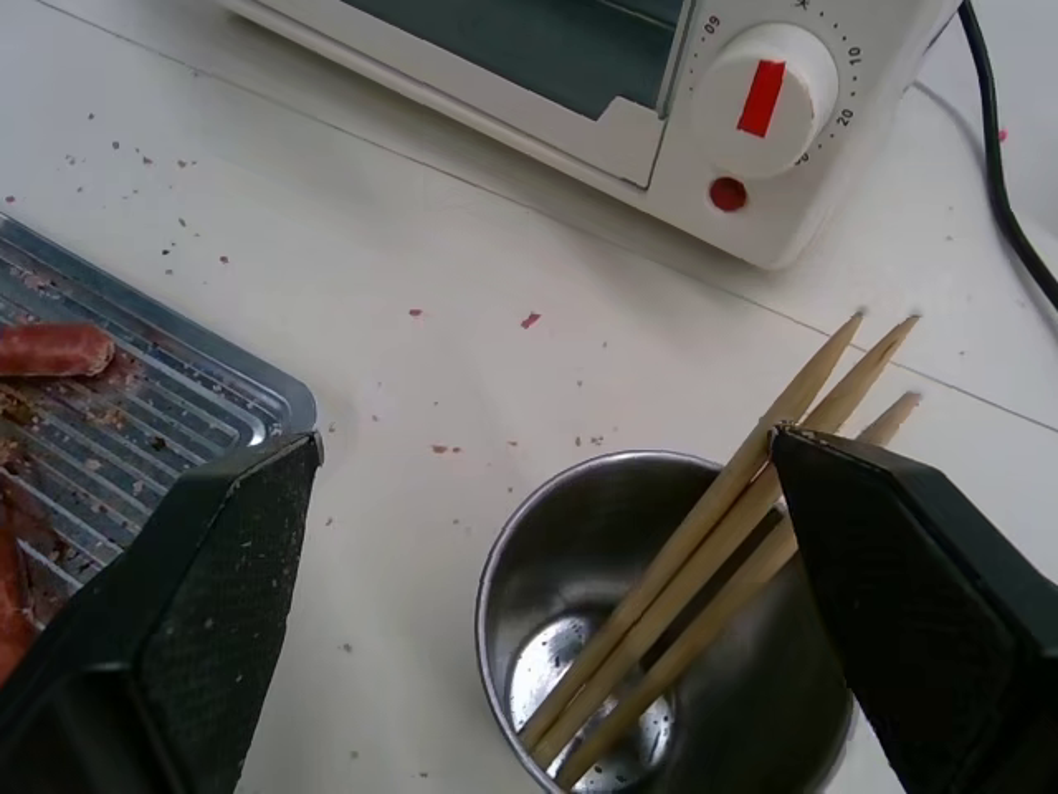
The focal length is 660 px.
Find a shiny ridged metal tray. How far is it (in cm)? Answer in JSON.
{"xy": [93, 447], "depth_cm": 20.5}
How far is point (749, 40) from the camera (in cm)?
19.2
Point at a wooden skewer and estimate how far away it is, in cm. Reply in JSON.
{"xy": [691, 538], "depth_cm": 13.3}
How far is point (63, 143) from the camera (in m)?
0.302
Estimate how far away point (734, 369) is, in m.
0.250
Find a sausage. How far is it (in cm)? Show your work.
Position in the image: (42, 348)
Opposite edges: (57, 323), (57, 376)
Size in pixels = 376 - 323 = 53 px
True size ≈ 1.8 cm
Depth = focal length × true size / size in pixels = 660 × 1.8 / 53 = 22.4 cm
